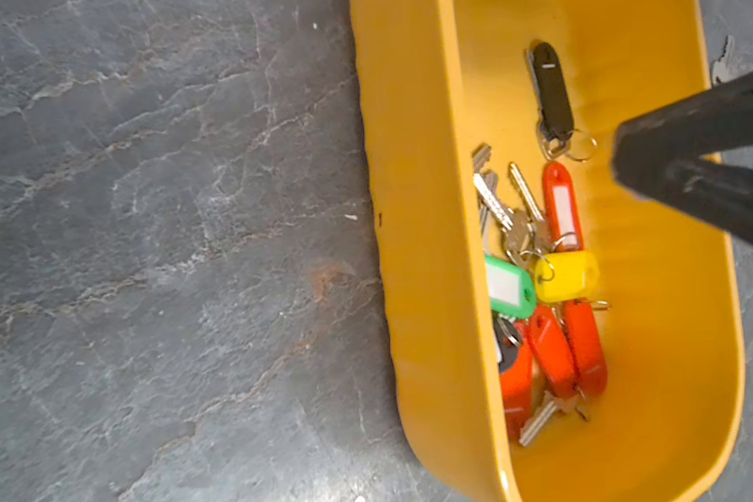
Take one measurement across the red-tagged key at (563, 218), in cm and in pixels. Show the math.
Physical span: about 4.2 cm
Edge pixels: (554, 162), (568, 249)
Span in pixels = sqrt((568 - 554)^2 + (249 - 162)^2) = 88 px
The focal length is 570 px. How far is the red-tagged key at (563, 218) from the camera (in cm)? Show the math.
Distance from the camera = focal length * physical span / span in pixels = 570 * 4.2 / 88 = 27.2 cm
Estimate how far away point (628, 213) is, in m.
0.286
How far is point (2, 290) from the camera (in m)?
0.160
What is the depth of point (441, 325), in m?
0.187
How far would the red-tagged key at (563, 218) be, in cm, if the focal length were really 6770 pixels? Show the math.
Distance from the camera = focal length * physical span / span in pixels = 6770 * 4.2 / 88 = 323.1 cm
